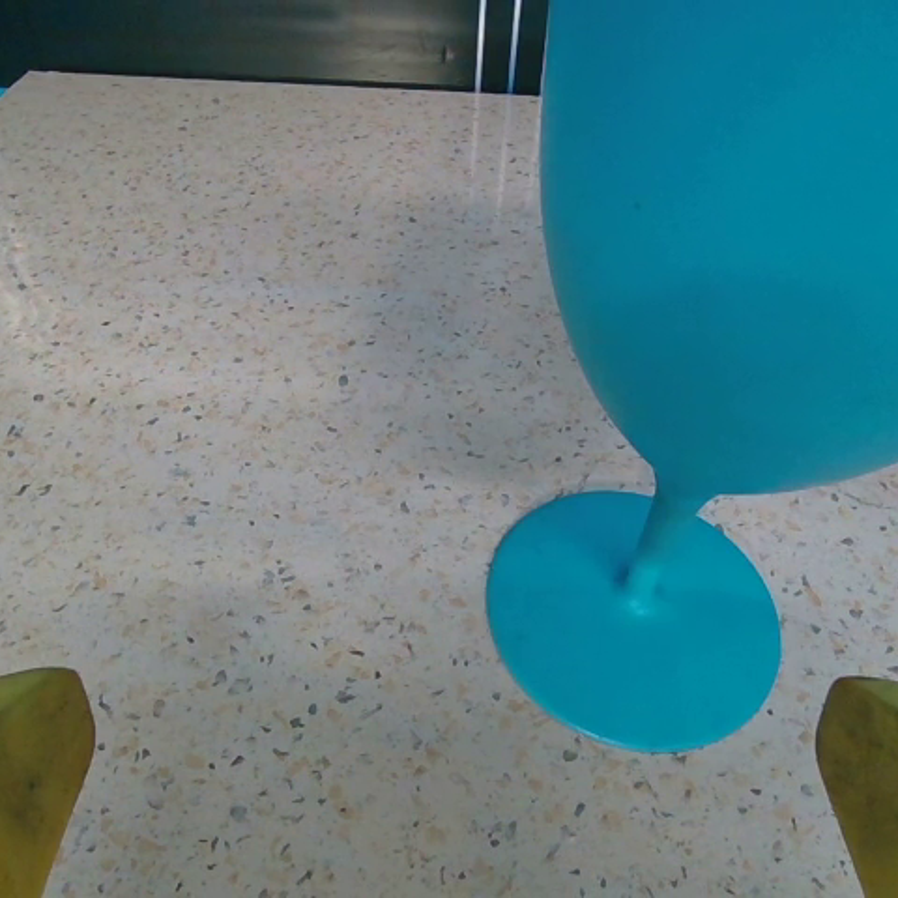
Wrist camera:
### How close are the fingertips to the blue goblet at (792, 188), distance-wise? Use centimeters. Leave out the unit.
7.1

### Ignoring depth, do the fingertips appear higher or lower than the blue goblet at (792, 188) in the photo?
lower

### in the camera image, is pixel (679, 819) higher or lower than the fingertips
lower

